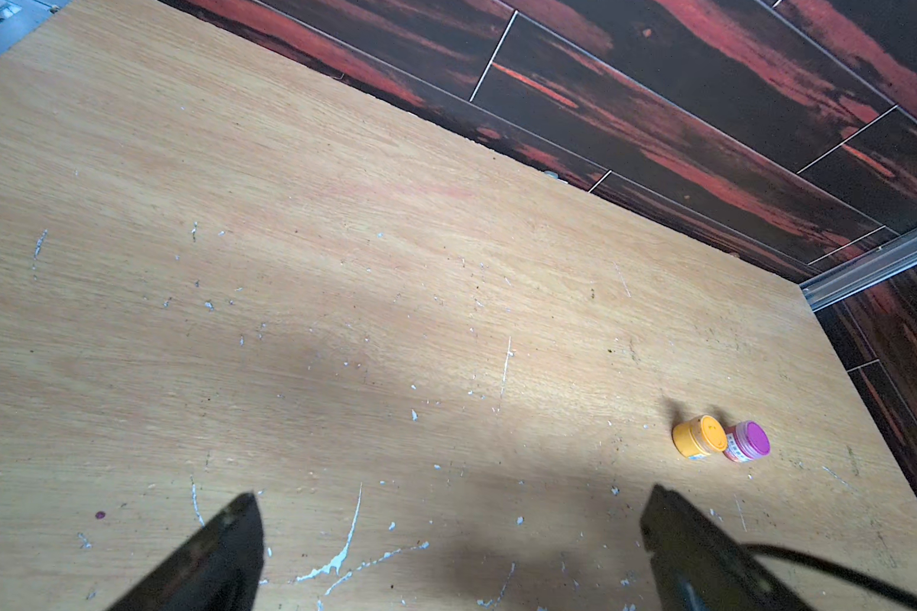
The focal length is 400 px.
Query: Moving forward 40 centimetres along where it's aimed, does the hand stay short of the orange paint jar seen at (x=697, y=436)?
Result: No
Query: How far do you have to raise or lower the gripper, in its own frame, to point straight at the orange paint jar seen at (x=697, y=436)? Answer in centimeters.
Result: 20.3 down
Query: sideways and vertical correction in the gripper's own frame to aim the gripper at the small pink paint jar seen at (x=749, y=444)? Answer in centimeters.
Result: 30.3 to the right; 22.8 down
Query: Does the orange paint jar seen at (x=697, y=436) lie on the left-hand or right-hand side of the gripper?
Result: right
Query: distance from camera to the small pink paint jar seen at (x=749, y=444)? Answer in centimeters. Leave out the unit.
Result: 40.2
